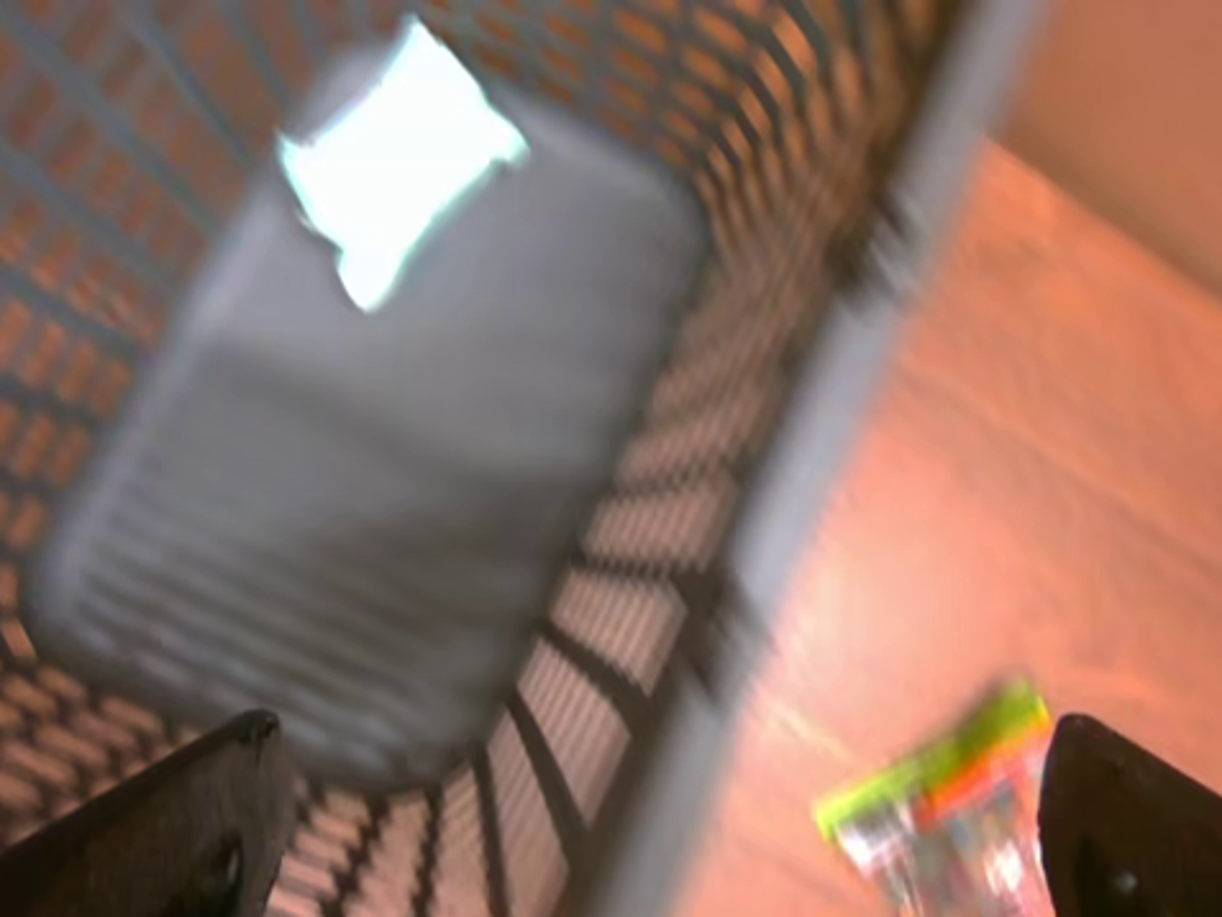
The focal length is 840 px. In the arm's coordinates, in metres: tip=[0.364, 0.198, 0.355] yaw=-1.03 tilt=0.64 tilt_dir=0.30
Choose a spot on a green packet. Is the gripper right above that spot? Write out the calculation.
Green packet: pixel (949, 795)
Where the gripper would land: (534, 633)
Offset right in the image ≈ 0.238 m
Offset up in the image ≈ -0.091 m
Image right, in the arm's axes = (cos(yaw), sin(yaw)) = (cos(-1.03), sin(-1.03)) = (0.515, -0.857)
Image up, in the arm's axes = (-sin(yaw), cos(yaw)) = (0.857, 0.515)
Move = offset right × image right + offset up × image up = 0.238 × (0.515, -0.857) + (-0.091) × (0.857, 0.515) = (0.045, -0.251) m
Target = tip + move = (0.364, 0.198) + (0.045, -0.251) = (0.409, -0.053) m
Distance to move = √(0.045² + (-0.251)²) = 0.255 m
Lined up (within 0.02 m)? 0.255 ≥ 0.02, so no
